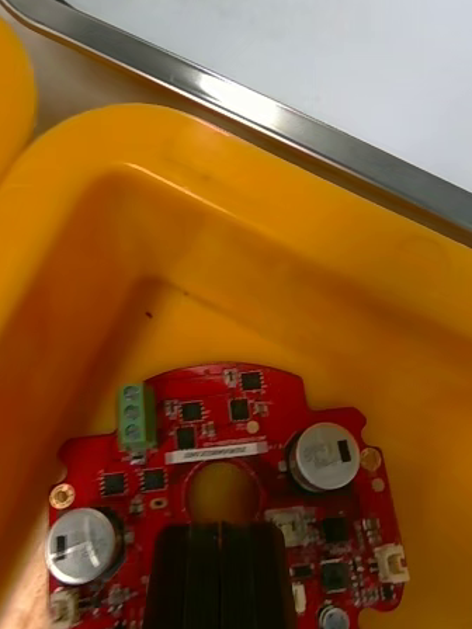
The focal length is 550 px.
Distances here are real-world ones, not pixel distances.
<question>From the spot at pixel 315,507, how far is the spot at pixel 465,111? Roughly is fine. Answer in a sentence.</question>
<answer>The vector from the spot at pixel 315,507 to the spot at pixel 465,111 has a length of 139 millimetres.</answer>
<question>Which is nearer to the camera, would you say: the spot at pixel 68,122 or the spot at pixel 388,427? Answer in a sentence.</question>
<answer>When the spot at pixel 68,122 and the spot at pixel 388,427 are compared by distance to the camera, the closer is the spot at pixel 68,122.</answer>
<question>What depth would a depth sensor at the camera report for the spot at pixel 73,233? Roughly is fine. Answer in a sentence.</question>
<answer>Looking through the camera, the spot at pixel 73,233 is about 111 millimetres away.</answer>
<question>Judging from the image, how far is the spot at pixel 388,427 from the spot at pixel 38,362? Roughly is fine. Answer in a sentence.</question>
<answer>The spot at pixel 388,427 and the spot at pixel 38,362 are 100 millimetres apart.</answer>
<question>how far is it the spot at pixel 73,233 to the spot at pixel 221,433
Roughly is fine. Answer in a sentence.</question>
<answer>The Euclidean distance from the spot at pixel 73,233 to the spot at pixel 221,433 measures 74 millimetres.</answer>
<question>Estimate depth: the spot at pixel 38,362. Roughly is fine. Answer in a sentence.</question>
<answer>The spot at pixel 38,362 has a depth from the camera of 123 millimetres.</answer>
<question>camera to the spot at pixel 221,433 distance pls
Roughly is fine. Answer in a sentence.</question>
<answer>From where the picture was taken, the spot at pixel 221,433 is about 157 millimetres away.</answer>
